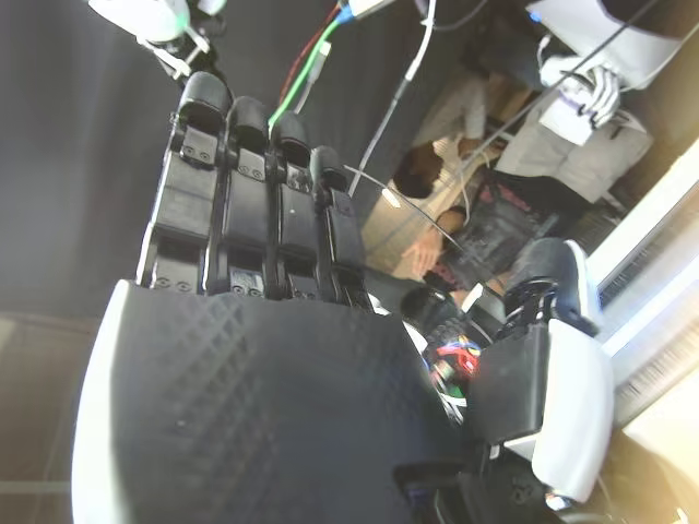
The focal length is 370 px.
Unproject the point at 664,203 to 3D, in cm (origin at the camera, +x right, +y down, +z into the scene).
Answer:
(36.0, -10.0, 41.7)

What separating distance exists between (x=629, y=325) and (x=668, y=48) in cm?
60.4

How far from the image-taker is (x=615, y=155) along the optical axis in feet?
3.406

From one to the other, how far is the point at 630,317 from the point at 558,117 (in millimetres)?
641

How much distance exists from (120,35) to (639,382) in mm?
856

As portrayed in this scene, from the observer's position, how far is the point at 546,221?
3.957ft

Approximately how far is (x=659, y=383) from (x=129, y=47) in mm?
858

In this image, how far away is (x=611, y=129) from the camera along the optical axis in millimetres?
989

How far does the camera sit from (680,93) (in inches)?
30.82

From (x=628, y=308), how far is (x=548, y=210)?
0.907m

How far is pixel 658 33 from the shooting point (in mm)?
601

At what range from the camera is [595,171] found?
109.0 centimetres

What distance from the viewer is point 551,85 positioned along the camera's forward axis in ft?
2.617

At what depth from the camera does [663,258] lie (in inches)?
15.49

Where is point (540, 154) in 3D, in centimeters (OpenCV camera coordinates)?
(53.4, -39.9, 106.9)

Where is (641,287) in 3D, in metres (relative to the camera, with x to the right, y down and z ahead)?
(0.318, -0.001, 0.402)

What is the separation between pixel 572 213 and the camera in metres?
1.205

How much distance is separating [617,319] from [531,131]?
2.573 ft
